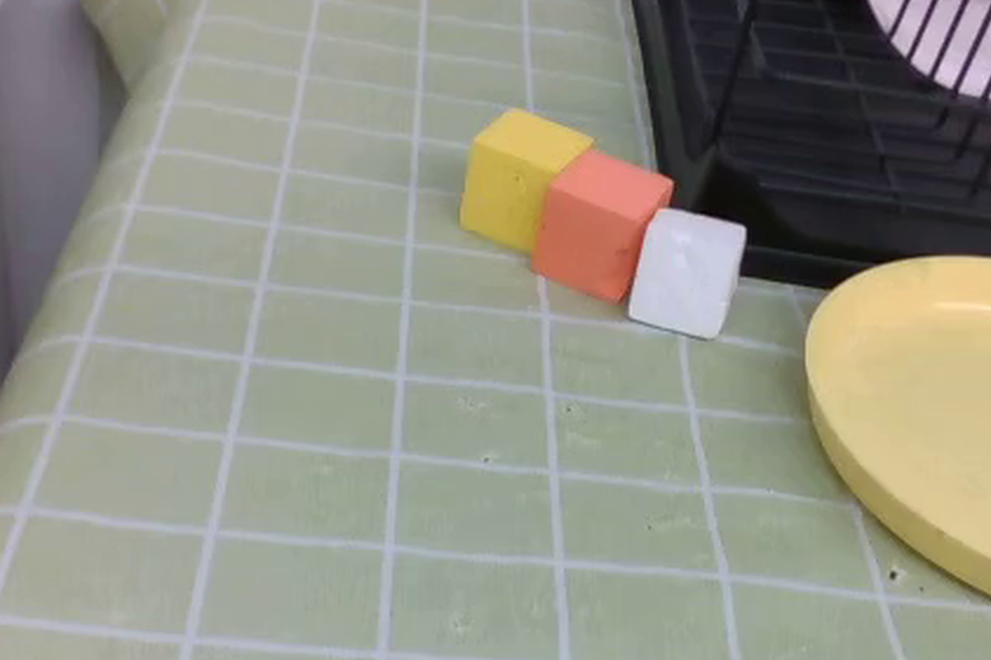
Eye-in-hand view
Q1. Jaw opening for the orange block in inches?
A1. 1.4 inches

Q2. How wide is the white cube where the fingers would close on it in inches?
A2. 1.3 inches

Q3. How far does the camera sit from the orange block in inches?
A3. 19.0 inches

